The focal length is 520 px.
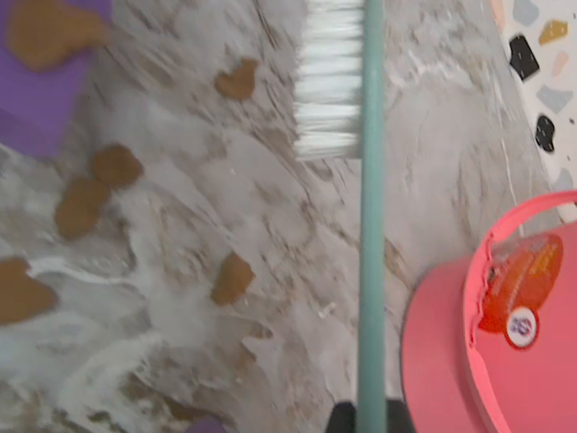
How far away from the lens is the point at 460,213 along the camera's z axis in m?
0.479

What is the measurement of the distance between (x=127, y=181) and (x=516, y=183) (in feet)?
1.421

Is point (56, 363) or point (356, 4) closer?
point (356, 4)

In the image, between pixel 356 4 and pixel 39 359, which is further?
pixel 39 359

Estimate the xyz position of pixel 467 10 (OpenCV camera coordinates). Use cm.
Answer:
(21.4, -22.9, 56.5)

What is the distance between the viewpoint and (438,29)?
519 mm

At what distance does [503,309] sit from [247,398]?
16.3 cm

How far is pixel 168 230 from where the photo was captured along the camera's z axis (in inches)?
12.18

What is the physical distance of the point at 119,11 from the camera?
310mm

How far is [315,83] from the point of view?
0.385ft

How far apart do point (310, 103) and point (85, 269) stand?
199 mm

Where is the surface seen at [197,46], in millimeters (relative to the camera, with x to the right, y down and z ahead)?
(-57, -105, 339)

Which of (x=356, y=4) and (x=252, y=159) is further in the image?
(x=252, y=159)

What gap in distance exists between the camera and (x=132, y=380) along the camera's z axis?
28.8cm

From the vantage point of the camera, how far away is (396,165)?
0.437 metres

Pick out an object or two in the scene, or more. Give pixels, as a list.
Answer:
- brush (371,195)

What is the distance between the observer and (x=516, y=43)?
62.9cm

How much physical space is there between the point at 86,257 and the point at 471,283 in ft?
0.744
